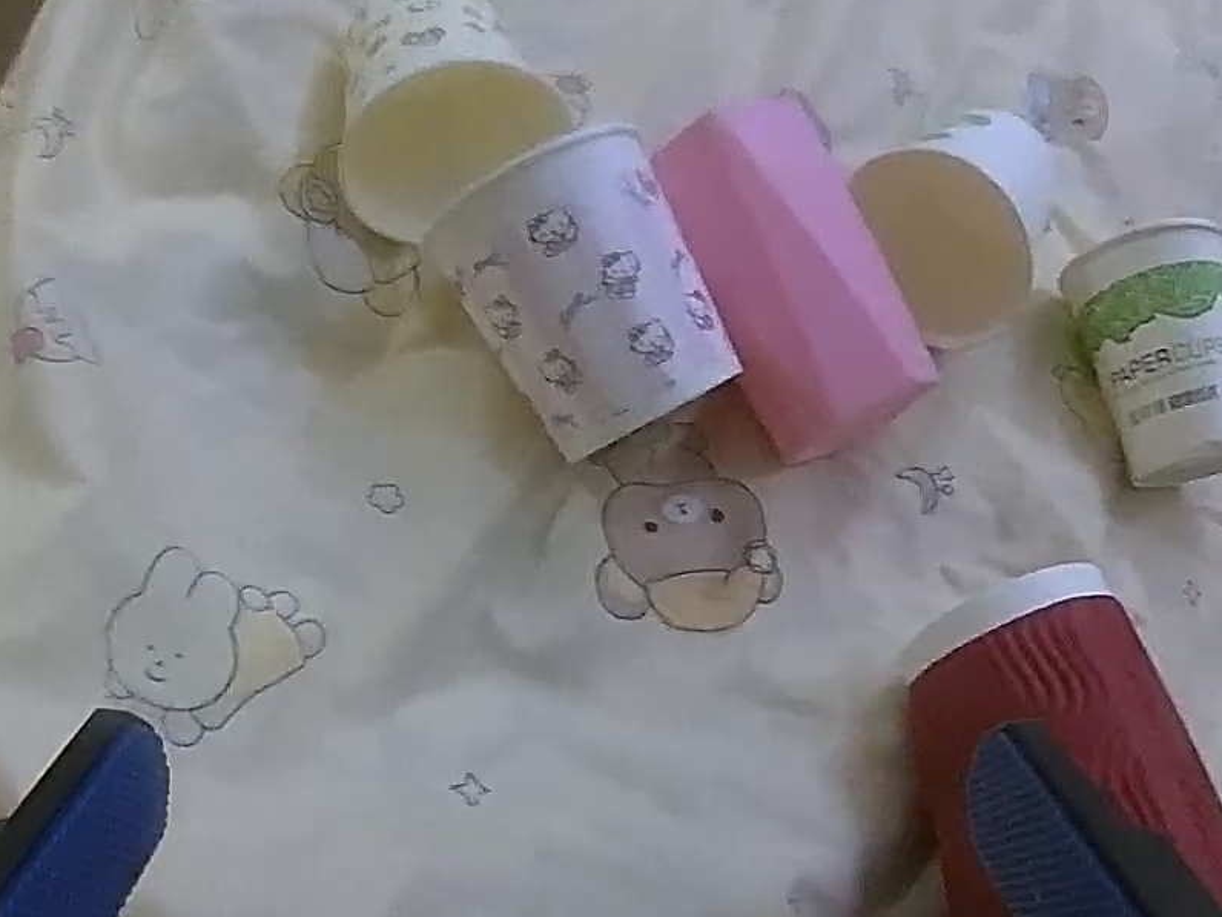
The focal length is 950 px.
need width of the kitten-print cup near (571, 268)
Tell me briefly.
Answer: Something like 5.8 cm.
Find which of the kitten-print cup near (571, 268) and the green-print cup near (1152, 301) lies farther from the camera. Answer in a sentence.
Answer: The green-print cup sits farther back.
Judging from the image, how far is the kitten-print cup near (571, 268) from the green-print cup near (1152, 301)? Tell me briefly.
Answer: Just about 20.9 cm.
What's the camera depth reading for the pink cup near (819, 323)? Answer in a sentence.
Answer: The depth is 25.1 cm.
